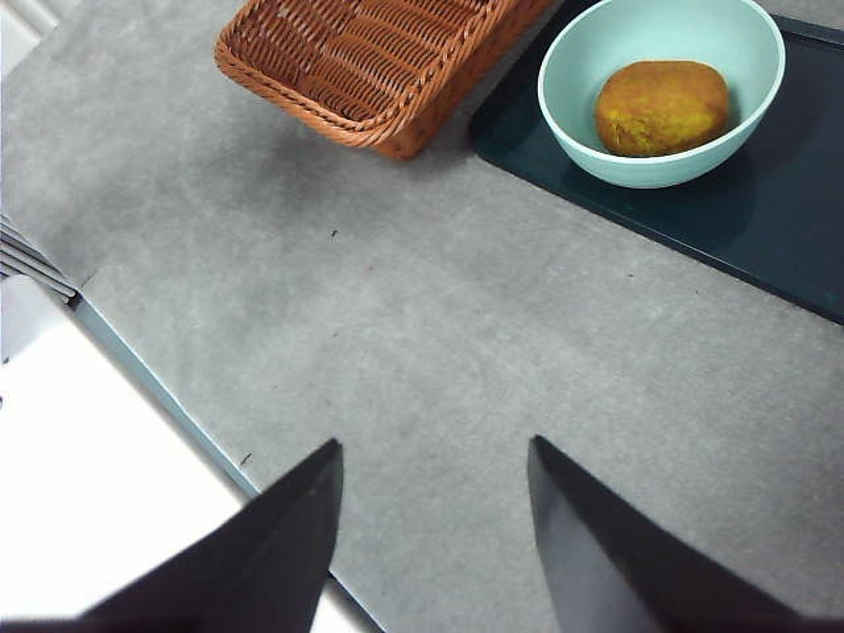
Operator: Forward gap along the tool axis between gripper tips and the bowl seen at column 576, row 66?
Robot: 27.2 centimetres
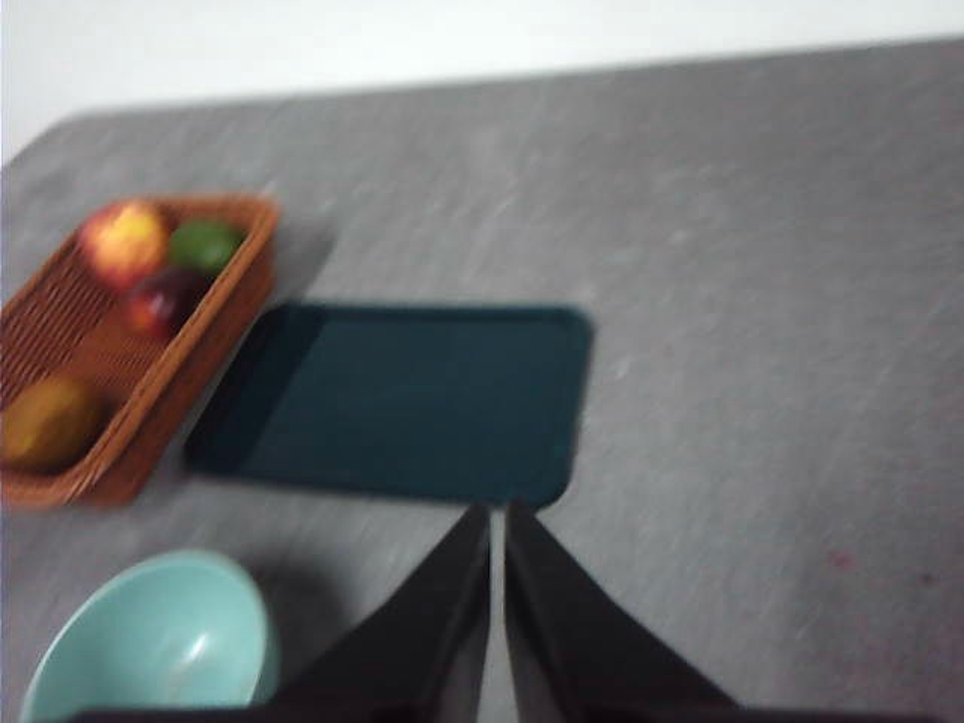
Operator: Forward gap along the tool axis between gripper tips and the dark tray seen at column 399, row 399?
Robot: 31.8 centimetres
